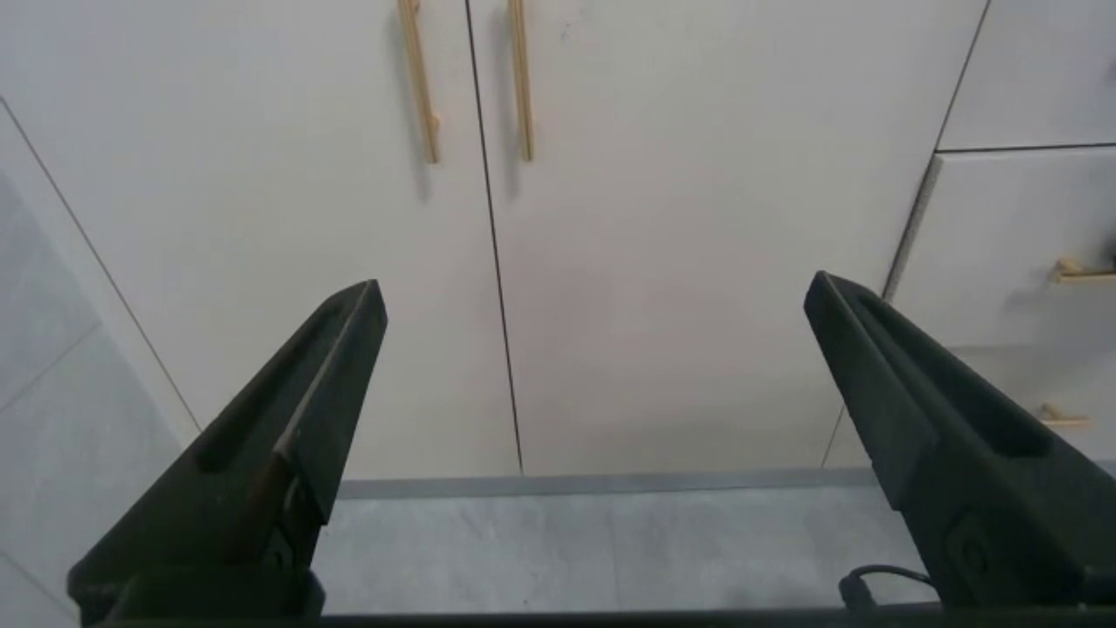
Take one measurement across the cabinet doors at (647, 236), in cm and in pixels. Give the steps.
True span: about 38.9 cm
Edge pixels: (497, 236), (898, 236)
Apparent span = 898 - 497 = 401 px
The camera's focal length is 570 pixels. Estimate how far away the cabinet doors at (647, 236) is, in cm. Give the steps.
Distance from the camera = focal length * true span / apparent span = 570 * 38.9 / 401 = 55.3 cm
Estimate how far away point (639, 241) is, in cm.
54.9
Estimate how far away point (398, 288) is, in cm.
57.7
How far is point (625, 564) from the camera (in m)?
0.77
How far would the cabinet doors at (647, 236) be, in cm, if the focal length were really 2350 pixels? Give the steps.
Distance from the camera = focal length * true span / apparent span = 2350 * 38.9 / 401 = 228.0 cm
